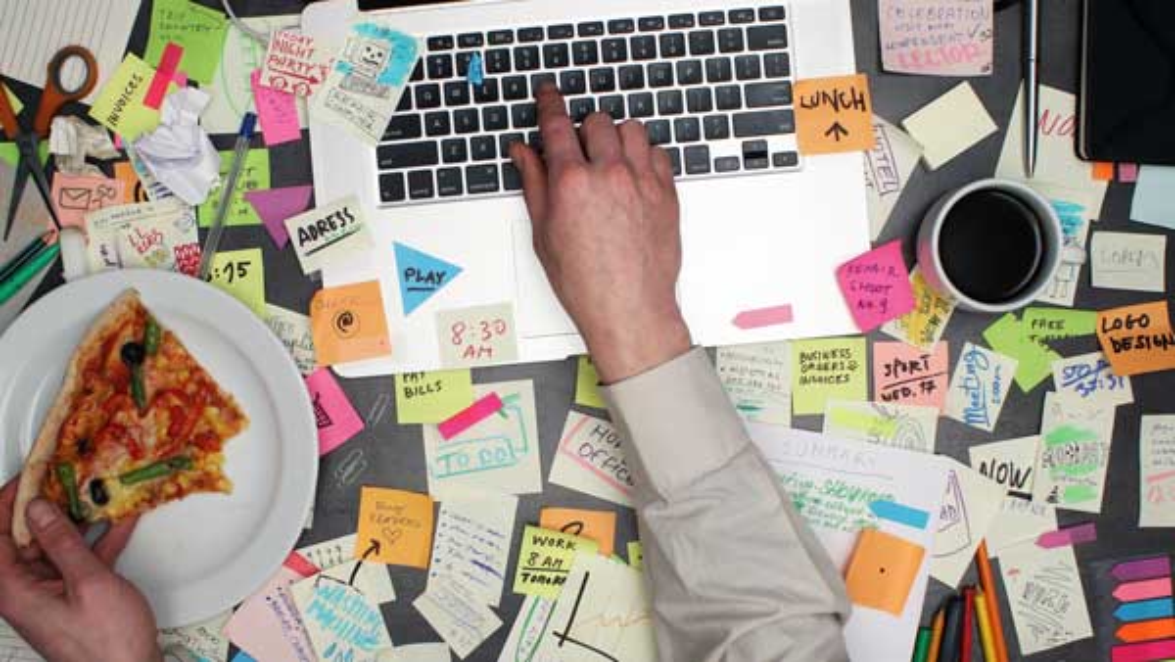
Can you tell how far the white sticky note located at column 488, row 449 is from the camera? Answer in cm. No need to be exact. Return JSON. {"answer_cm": 88}
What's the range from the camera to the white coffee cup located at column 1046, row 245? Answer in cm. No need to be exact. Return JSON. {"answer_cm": 82}
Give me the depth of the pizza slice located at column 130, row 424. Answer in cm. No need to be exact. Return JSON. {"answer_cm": 88}
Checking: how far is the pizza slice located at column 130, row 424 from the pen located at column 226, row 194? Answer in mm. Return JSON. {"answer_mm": 163}
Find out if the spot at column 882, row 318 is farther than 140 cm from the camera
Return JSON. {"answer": false}
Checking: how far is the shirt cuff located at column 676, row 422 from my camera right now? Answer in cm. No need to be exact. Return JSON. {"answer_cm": 80}
